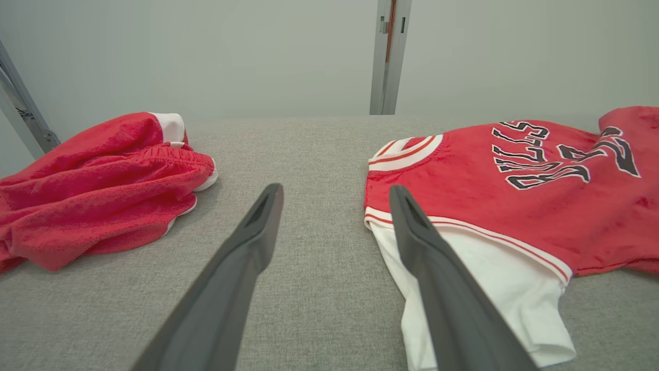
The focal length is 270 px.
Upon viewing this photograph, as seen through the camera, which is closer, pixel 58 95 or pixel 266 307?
pixel 266 307

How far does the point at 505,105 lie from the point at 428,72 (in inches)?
10.62

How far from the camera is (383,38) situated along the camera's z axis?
2.139ft

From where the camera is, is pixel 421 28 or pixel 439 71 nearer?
pixel 421 28

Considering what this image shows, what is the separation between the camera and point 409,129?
1.327 ft

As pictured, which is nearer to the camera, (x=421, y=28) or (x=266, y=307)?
(x=266, y=307)

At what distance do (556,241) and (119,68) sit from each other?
0.920 metres

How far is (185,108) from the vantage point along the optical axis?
2.374ft

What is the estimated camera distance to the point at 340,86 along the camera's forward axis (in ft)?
2.348

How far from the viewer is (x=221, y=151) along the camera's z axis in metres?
0.349

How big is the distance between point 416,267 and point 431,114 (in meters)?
0.782

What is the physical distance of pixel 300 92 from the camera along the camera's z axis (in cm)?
72.0

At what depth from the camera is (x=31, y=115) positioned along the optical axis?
2.302 feet

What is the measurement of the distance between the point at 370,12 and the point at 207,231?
0.630 m

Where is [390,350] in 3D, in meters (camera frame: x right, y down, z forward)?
(0.039, 0.105, 0.168)

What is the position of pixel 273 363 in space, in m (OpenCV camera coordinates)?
(-0.035, 0.111, 0.162)

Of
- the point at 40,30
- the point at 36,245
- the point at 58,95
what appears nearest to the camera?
the point at 36,245

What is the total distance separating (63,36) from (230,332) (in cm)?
92.2

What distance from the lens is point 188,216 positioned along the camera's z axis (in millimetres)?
250

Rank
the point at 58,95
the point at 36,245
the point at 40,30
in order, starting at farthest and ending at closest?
the point at 58,95 > the point at 40,30 > the point at 36,245

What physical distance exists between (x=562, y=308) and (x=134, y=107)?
940 millimetres

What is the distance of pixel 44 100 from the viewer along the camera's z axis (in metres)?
0.680

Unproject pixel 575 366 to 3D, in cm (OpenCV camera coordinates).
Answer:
(15.6, 11.5, 16.0)
